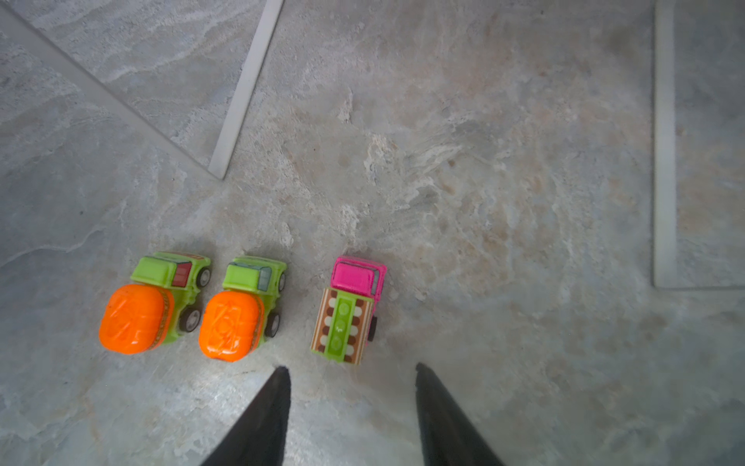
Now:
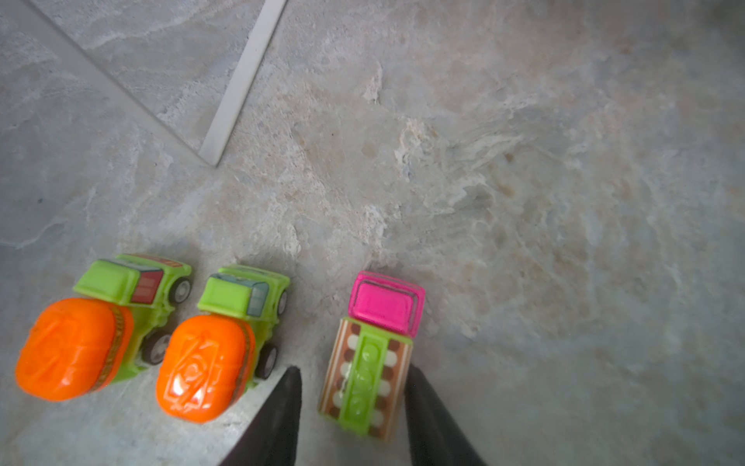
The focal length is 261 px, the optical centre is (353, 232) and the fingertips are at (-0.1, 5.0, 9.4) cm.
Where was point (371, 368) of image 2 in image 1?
[345, 318]
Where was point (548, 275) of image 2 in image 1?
[478, 252]
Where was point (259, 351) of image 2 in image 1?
[267, 316]
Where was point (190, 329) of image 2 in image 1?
[219, 300]
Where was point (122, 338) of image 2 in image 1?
[168, 311]
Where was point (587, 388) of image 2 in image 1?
[503, 330]
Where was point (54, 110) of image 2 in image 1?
[83, 136]
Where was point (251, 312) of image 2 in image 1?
[260, 287]
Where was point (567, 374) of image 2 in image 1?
[489, 322]
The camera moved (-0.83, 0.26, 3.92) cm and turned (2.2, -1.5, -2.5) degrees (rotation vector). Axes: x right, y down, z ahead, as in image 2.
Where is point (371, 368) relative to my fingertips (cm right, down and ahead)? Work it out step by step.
Same point in image 1: (345, 318)
Lens distortion: small
Without the rotation = (345, 318) rotated by (-2.2, 1.5, 2.5) degrees = (348, 329)
Parallax in y = 329 - 368 = -39 px
Pixels from centre = 329 - 232 = 97 px
Depth = (focal length * move down - pixels from centre * move ahead) / parallax = (261 * 0.26 - 97 * 3.92) / (-39) = (67.86 - 380.24) / (-39) = -312.38 / (-39) = 8.0 cm
Right of the camera: about 0.6 cm
Down from the camera: about 3.9 cm
From the fingertips = (right, down, depth) - fingertips = (0.6, 3.9, 8.0) - (-0.1, 5.0, 9.4) = (0.7, -1.1, -1.4) cm
Between the fingers? maybe
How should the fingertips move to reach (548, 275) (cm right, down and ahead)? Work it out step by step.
Same point in image 1: (478, 252)
Lens distortion: small
Without the rotation = (478, 252) rotated by (-2.2, 1.5, 2.5) degrees = (486, 268)
Parallax in x = 486 - 548 = -62 px
Pixels from centre = 486 - 353 = 133 px
Depth = (focal length * move right - pixels from centre * move ahead) / parallax = (261 * (-0.83) - 133 * 3.92) / (-62) = (-216.63 - 521.36) / (-62) = -737.99 / (-62) = 11.9 cm
Right of the camera: about 9.0 cm
Down from the camera: about 1.8 cm
From the fingertips = (right, down, depth) - fingertips = (9.0, 1.8, 11.9) - (-0.1, 5.0, 9.4) = (9.1, -3.2, 2.5) cm
Between the fingers? no
